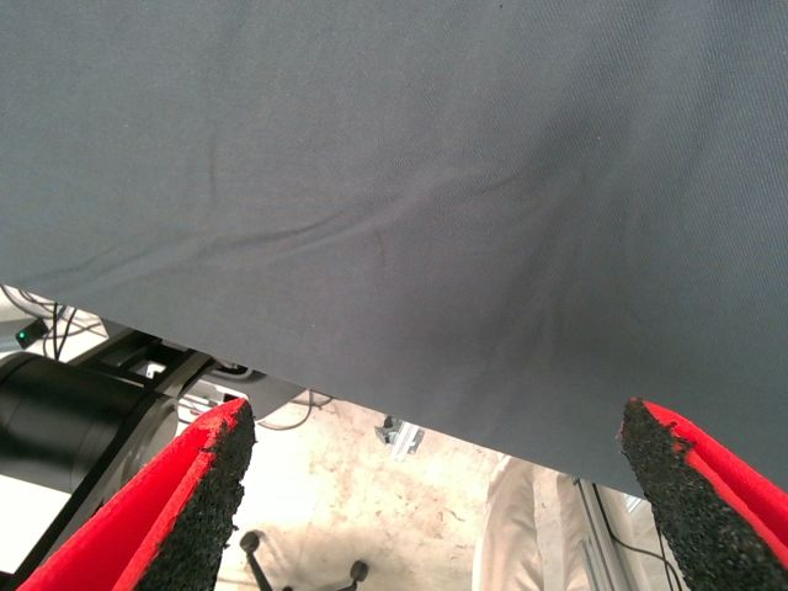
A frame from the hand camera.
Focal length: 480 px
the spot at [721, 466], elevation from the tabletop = 13.7 centimeters
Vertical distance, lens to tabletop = 19.3 centimeters
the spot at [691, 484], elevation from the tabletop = 13.7 centimeters
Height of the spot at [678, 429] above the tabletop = 12.8 centimeters
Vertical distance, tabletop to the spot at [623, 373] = 0.0 centimeters
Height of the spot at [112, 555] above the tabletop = 15.8 centimeters
